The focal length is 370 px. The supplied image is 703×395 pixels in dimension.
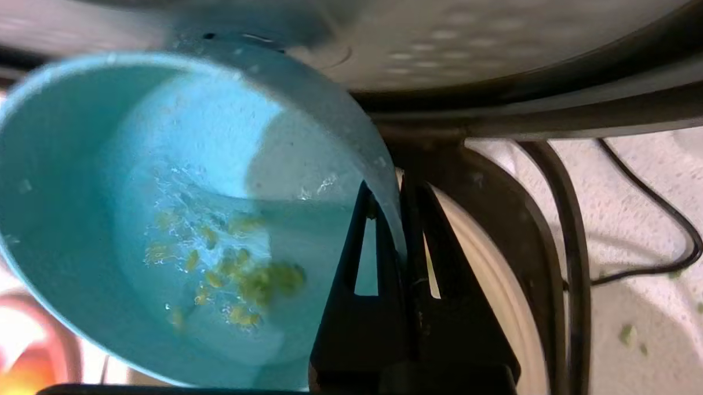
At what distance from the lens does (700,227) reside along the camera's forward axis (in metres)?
0.317

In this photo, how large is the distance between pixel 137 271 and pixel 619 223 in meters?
0.378

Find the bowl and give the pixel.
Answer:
(161, 222)

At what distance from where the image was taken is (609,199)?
1.115 ft

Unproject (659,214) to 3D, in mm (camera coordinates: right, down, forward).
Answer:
(281, 15, 329)

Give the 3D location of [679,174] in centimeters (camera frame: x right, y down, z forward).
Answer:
(30.3, -2.1, 33.3)

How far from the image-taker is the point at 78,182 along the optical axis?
0.131 meters

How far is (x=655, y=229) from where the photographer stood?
0.326m

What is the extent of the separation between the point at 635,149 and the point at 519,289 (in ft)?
0.858

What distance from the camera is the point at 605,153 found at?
0.352 m

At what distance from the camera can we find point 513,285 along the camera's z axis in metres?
0.189

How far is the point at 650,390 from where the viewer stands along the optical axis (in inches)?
11.43

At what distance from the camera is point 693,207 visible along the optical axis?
1.063ft
